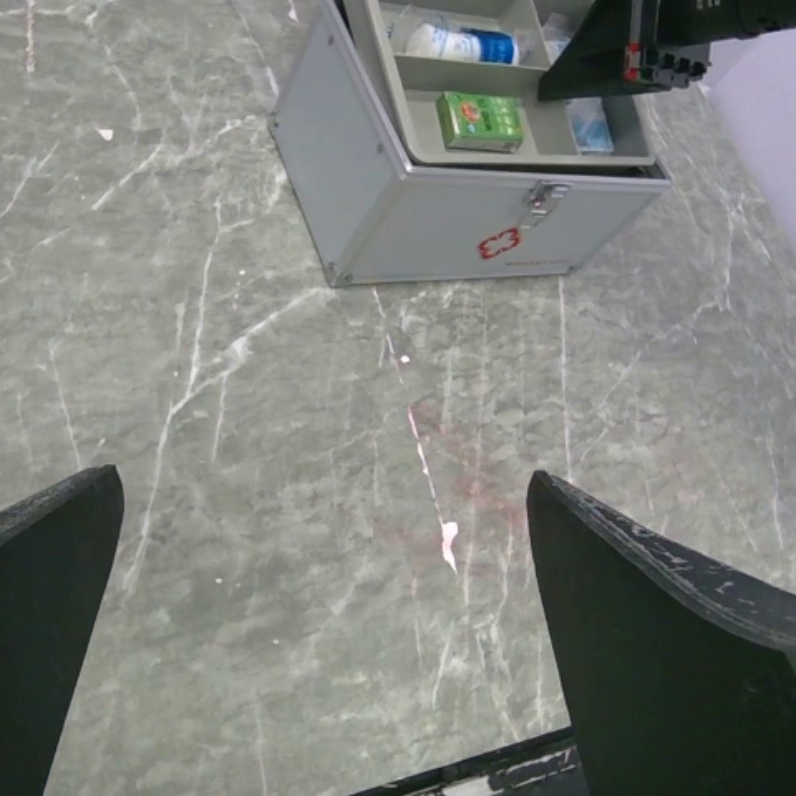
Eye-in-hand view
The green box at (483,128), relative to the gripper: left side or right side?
Right.
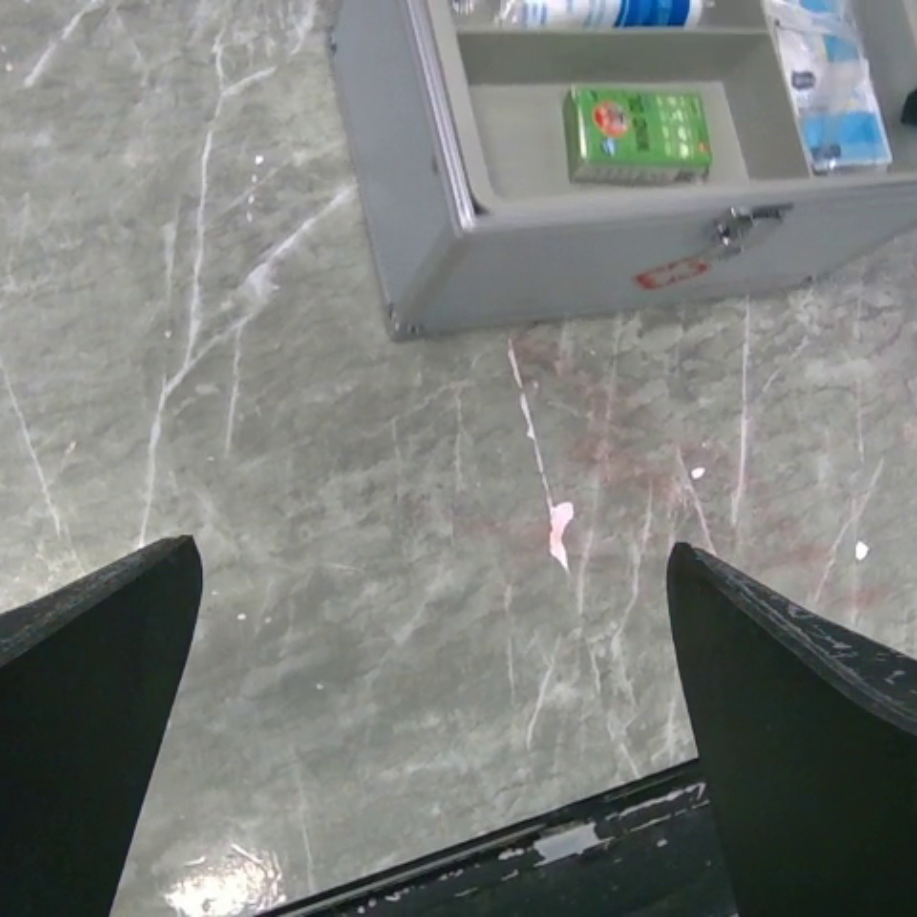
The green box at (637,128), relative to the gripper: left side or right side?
Right.
